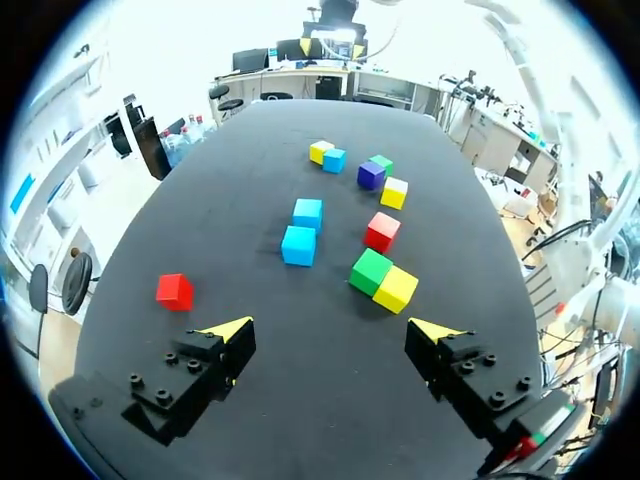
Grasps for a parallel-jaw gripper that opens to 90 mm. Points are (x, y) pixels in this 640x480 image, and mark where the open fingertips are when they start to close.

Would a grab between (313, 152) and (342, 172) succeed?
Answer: Yes

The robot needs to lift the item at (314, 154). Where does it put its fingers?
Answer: [[313, 170], [353, 160]]

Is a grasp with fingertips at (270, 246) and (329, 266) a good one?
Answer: Yes

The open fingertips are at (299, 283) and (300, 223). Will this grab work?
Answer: No

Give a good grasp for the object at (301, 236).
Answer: [[276, 248], [324, 252]]

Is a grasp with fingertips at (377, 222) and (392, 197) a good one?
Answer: No

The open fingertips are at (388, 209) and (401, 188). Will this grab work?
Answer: Yes

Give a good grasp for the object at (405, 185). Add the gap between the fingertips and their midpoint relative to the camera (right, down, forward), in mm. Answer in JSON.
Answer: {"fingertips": [[375, 192], [409, 202]], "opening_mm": 52, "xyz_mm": [92, -69, 294]}

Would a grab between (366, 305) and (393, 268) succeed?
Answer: Yes

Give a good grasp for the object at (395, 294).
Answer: [[358, 313], [396, 259]]

